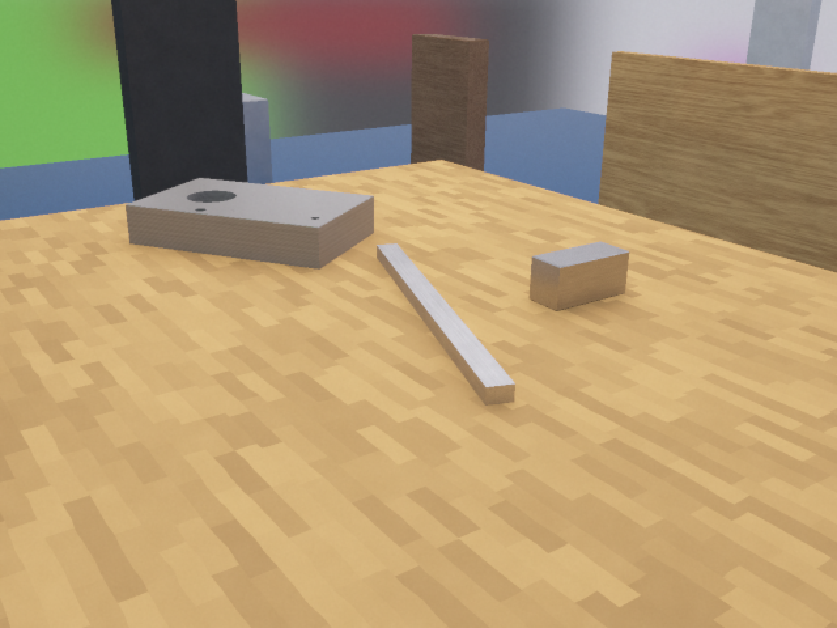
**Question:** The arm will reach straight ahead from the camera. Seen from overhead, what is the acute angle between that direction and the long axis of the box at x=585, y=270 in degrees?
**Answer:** 56

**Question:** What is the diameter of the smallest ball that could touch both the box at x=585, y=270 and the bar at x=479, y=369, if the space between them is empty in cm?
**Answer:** 7

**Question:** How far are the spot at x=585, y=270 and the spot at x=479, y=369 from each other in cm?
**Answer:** 15

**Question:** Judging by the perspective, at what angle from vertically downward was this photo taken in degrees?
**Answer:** 68

